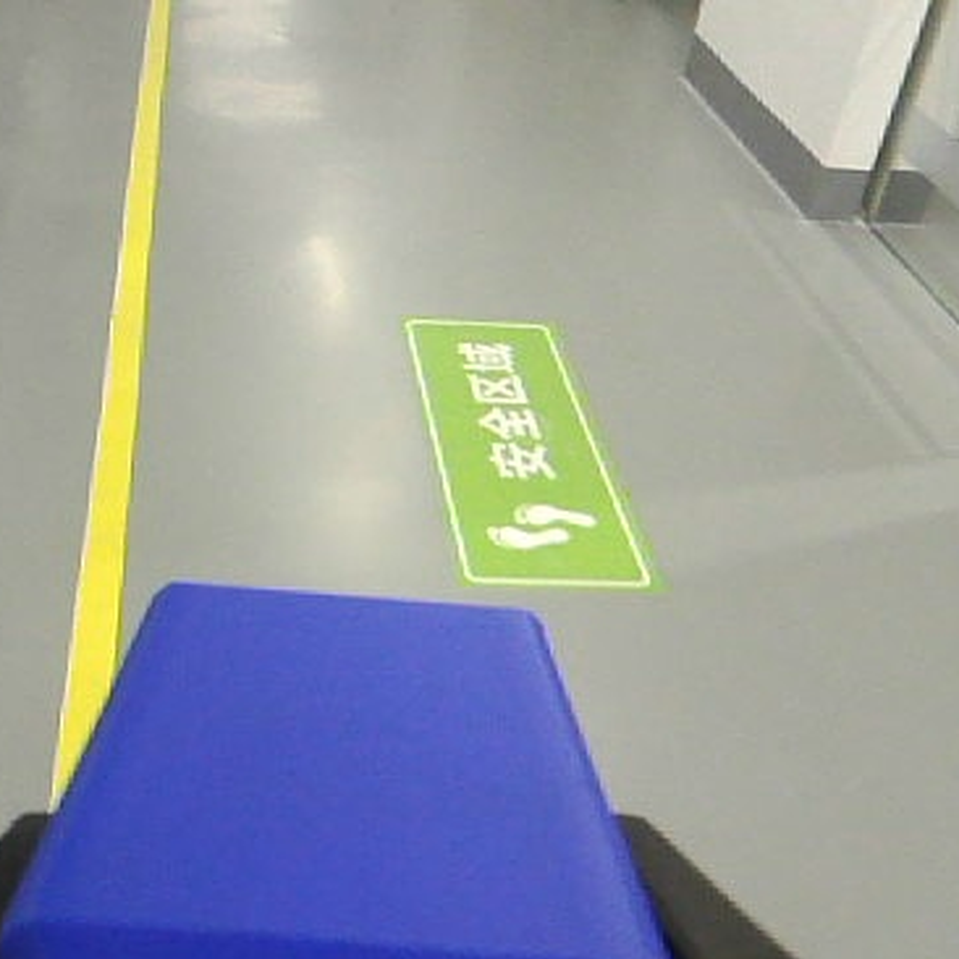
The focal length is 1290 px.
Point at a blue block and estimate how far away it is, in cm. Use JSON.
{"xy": [339, 868], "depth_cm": 9.7}
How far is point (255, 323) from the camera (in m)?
2.31
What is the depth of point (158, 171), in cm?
281.3
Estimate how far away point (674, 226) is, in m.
2.84
